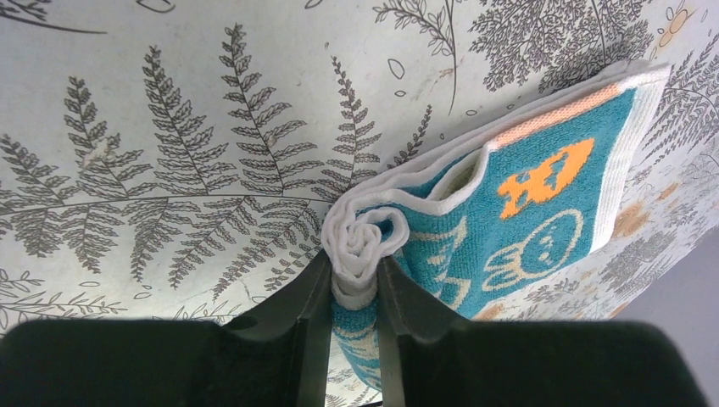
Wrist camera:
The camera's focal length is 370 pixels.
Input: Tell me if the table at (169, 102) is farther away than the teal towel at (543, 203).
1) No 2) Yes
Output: 1
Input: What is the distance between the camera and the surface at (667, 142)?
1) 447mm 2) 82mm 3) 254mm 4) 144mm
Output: 3
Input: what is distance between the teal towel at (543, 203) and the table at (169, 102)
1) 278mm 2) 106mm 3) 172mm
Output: 3
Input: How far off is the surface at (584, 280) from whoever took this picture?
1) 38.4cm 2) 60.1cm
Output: 1
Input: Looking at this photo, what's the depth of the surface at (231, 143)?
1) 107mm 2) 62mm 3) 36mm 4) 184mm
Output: 1
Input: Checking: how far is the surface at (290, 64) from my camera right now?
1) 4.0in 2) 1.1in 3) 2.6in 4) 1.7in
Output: 1
